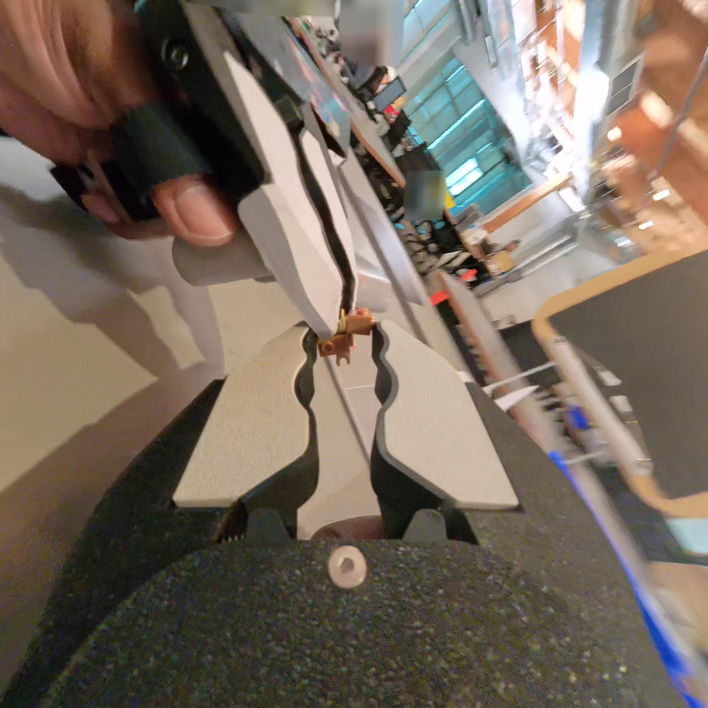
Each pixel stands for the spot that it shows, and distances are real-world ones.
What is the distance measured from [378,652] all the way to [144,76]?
0.486ft

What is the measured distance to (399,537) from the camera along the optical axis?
14.7 cm

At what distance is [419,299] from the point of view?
2.046 feet

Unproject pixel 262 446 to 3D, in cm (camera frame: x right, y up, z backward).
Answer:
(-2.1, -2.1, -7.3)

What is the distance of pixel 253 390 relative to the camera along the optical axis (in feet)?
0.290

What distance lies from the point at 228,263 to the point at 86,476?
0.099 m

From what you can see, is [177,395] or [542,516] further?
[177,395]

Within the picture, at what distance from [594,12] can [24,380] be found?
4514 millimetres

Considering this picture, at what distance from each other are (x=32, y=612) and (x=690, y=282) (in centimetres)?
72.1

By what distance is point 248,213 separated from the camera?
0.326 ft

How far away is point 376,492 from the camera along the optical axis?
0.079 m

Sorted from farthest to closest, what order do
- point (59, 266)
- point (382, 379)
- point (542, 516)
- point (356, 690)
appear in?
point (59, 266), point (382, 379), point (542, 516), point (356, 690)

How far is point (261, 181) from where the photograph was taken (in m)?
0.094

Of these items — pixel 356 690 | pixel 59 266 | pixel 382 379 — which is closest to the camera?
pixel 356 690

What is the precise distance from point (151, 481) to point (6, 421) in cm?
9.4

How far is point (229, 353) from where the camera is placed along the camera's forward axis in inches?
7.92

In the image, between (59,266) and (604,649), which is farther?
(59,266)

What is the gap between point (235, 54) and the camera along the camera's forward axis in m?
0.097

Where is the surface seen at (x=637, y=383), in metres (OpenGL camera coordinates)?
(0.405, -0.042, -0.464)

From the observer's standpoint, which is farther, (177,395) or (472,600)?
(177,395)

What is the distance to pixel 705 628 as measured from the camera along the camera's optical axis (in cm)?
132.2

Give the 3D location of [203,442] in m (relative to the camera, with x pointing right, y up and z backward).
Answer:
(-0.035, -0.021, -0.074)
